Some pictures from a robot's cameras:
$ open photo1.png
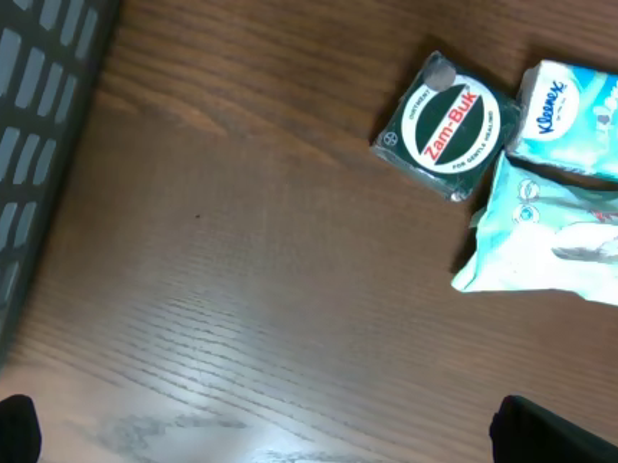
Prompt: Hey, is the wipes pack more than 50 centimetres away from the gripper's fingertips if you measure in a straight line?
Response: No.

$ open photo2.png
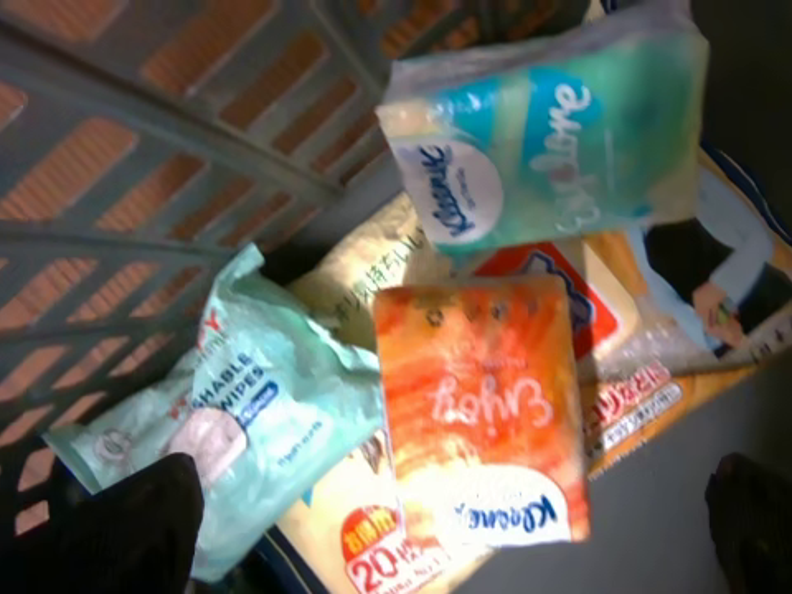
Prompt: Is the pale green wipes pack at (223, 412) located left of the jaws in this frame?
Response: Yes.

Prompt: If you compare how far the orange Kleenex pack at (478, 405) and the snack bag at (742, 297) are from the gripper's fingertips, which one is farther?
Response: The snack bag.

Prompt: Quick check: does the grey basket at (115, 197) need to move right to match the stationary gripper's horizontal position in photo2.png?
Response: Yes.

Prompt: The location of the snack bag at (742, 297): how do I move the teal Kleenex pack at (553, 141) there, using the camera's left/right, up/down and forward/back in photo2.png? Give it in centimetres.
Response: 6.5 centimetres to the right, 3.7 centimetres down, 3.5 centimetres forward.

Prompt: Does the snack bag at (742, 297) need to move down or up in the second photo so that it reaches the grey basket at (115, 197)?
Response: Up.

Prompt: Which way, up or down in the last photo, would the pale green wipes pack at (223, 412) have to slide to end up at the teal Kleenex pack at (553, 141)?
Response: Up.

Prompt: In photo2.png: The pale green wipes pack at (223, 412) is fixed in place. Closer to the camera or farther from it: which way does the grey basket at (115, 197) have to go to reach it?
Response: Farther.

